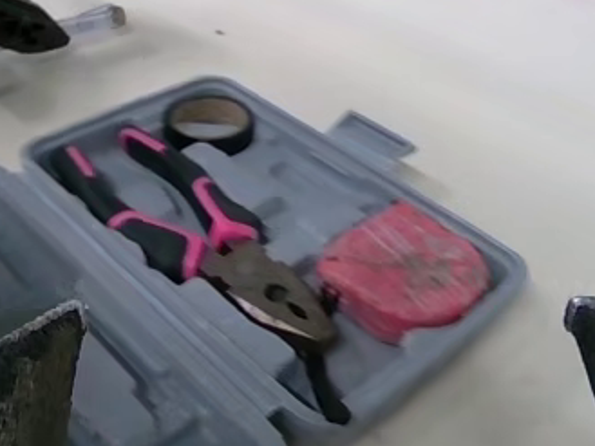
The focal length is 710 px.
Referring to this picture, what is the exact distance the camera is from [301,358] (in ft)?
0.774

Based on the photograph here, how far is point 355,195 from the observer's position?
0.303 meters

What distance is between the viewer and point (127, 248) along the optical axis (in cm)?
26.7

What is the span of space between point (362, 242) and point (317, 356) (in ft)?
0.182

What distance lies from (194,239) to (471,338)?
4.31 inches

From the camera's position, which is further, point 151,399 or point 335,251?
point 335,251

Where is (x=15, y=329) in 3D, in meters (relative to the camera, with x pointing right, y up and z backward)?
(-0.032, -0.012, -0.077)

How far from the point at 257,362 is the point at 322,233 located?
7.2 cm

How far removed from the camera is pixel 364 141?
1.074 feet

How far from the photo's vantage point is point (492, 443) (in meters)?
0.222

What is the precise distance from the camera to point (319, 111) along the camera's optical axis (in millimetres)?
372

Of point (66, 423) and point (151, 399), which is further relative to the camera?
point (151, 399)

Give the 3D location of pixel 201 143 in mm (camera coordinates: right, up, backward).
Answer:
(-45, 36, -325)

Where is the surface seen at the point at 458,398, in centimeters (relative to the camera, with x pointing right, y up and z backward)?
(5.4, -5.9, -23.5)

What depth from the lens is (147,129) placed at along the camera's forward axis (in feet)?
1.101

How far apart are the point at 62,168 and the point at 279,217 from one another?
9.7cm

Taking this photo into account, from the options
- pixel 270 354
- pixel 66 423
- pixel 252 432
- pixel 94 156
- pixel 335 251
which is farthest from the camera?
pixel 94 156

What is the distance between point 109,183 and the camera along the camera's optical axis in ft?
0.980

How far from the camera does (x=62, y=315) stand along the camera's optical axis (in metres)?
0.092

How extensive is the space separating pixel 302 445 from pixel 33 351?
0.501ft

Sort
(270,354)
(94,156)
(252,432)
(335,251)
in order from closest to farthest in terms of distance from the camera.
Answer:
1. (252,432)
2. (270,354)
3. (335,251)
4. (94,156)

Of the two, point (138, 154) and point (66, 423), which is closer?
point (66, 423)

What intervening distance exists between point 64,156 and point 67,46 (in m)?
0.135
